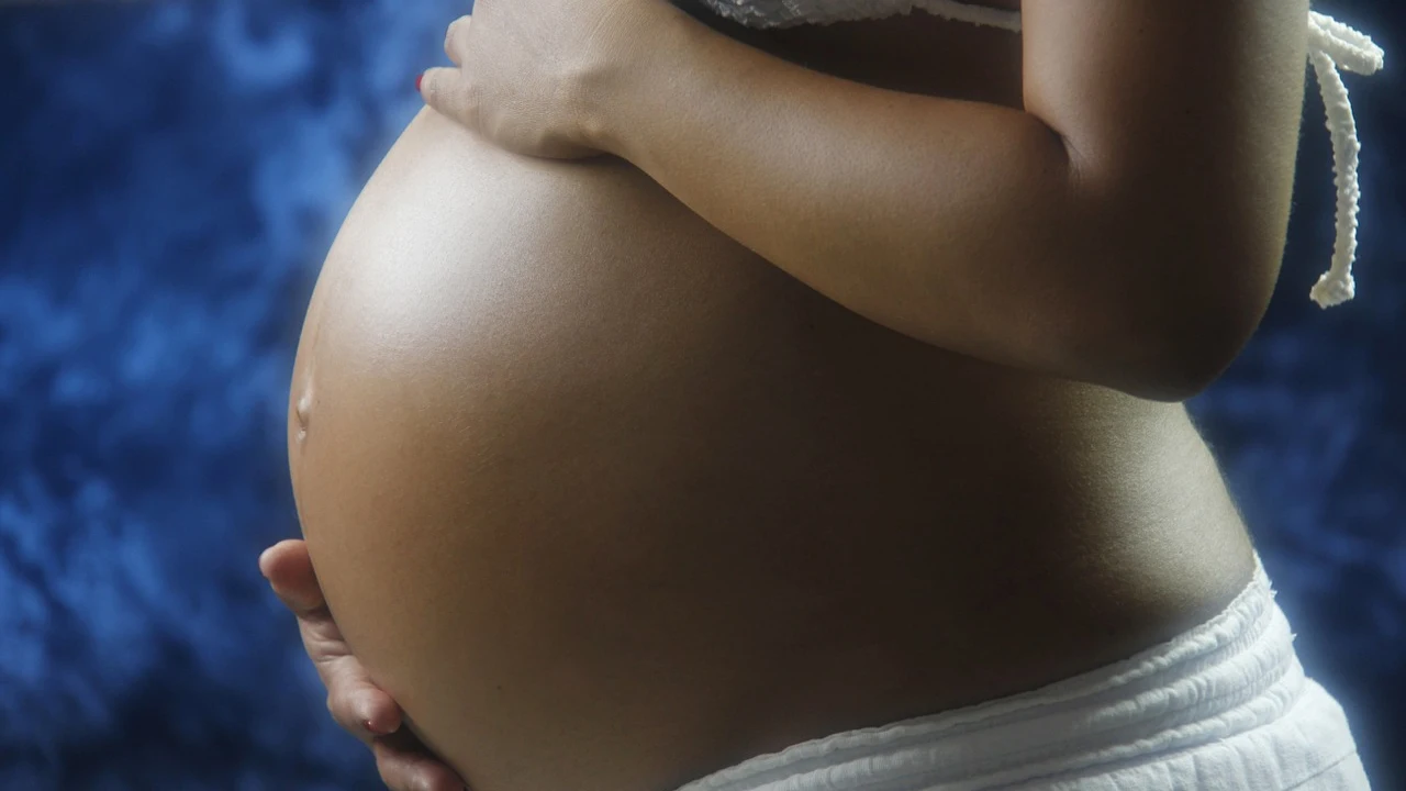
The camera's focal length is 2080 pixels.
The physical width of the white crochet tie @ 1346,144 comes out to 1.0 cm.
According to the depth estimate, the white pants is 75.5 cm from the camera.
